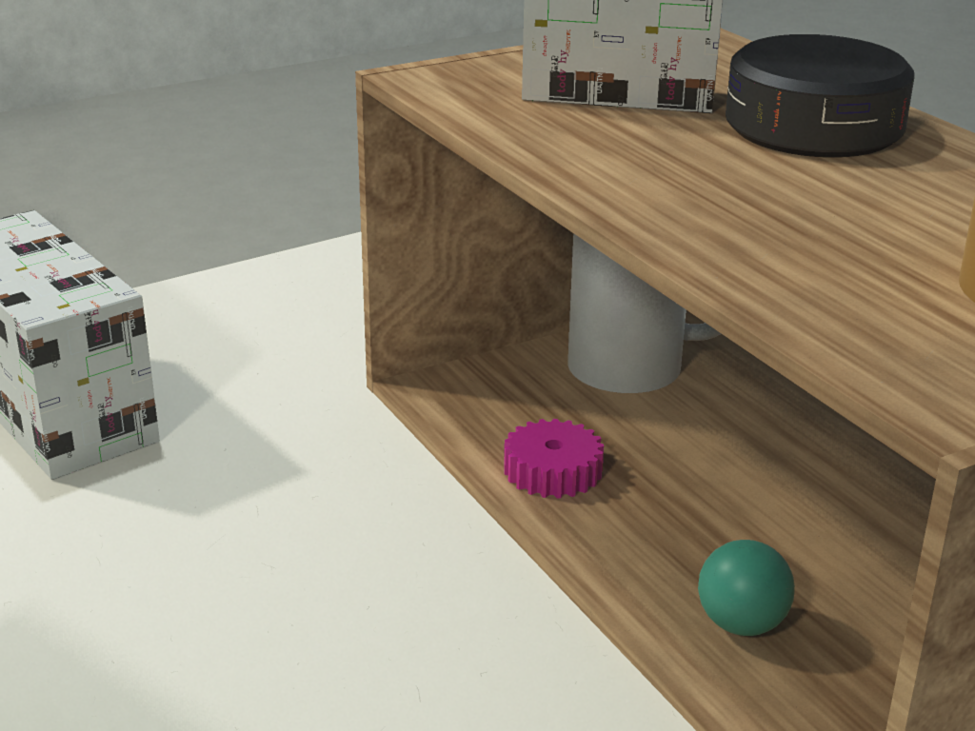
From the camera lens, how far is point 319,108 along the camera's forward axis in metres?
3.915

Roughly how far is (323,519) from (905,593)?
290 mm

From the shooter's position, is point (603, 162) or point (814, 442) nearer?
point (603, 162)

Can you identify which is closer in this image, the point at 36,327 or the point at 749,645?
the point at 749,645

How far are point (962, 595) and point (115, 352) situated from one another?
464mm

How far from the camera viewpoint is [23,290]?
0.752m

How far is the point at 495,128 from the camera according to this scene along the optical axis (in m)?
0.681

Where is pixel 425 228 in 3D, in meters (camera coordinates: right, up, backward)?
(-0.036, 0.078, -0.811)

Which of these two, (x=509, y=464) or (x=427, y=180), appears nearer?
(x=509, y=464)

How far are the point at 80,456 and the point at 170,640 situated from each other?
15.8cm

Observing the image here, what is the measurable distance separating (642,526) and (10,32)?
11.430ft

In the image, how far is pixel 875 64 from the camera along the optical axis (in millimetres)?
661

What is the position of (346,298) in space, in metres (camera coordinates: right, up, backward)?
(-0.095, 0.045, -0.952)

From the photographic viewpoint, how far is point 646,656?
2.072 ft

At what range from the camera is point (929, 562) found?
448mm

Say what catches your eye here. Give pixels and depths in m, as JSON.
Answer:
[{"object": "box", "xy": [69, 351], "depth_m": 0.736}, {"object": "gear", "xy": [553, 458], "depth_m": 0.741}]

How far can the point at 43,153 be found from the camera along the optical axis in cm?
359.3

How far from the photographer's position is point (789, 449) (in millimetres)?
780
